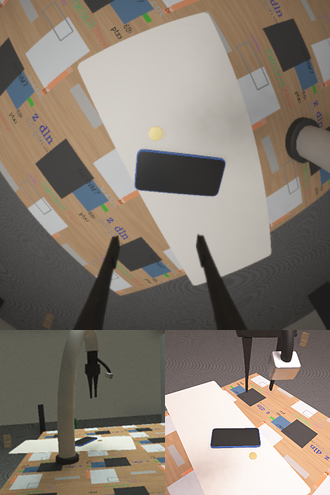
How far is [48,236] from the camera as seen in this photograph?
1139 mm

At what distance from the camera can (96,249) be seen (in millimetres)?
385

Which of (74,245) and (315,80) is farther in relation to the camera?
(74,245)

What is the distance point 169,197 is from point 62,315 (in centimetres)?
251.2

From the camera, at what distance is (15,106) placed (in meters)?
0.267

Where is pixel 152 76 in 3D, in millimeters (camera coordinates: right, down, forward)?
(-18, -134, 271)

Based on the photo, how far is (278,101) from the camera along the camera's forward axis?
294 millimetres

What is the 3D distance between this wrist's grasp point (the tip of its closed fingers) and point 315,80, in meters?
0.409

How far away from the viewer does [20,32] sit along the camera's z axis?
219mm

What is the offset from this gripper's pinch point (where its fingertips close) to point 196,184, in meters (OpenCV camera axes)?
(0.058, -0.013, 0.219)

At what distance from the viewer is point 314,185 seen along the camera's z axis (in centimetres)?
36.5

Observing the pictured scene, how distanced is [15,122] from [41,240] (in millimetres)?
1263

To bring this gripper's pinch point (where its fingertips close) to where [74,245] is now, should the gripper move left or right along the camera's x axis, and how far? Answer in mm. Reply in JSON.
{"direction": "left", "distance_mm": 200}

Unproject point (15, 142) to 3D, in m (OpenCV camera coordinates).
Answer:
(-0.282, -0.043, 0.290)

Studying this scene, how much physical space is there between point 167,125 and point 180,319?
2202 millimetres

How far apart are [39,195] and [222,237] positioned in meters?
0.395

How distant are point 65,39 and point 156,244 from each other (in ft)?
1.387

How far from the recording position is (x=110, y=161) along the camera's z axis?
316mm

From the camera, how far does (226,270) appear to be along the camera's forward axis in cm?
43.4

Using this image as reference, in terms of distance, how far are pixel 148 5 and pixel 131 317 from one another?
2322 millimetres

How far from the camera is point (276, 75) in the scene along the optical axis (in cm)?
27.7

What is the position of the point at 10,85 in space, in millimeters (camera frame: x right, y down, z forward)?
(-279, -145, 252)
